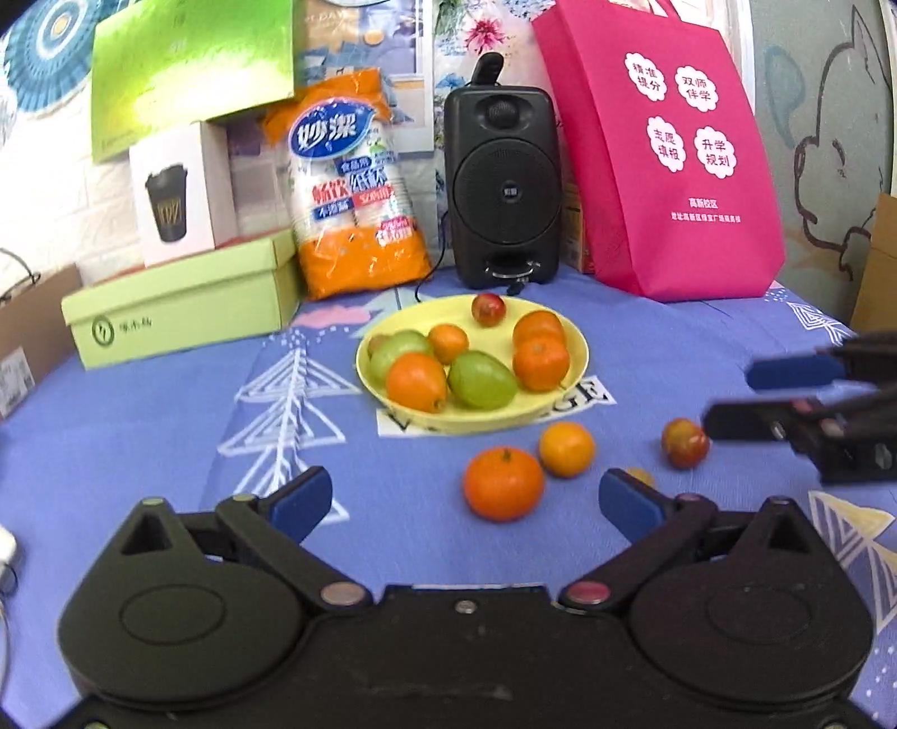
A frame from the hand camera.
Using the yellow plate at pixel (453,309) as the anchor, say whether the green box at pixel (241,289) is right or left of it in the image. left
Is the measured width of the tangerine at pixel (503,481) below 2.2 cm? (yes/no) no
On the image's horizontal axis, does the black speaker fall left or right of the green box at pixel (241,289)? right
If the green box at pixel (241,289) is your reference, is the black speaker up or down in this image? up
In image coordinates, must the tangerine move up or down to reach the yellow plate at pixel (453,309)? up
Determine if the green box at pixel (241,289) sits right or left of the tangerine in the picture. left
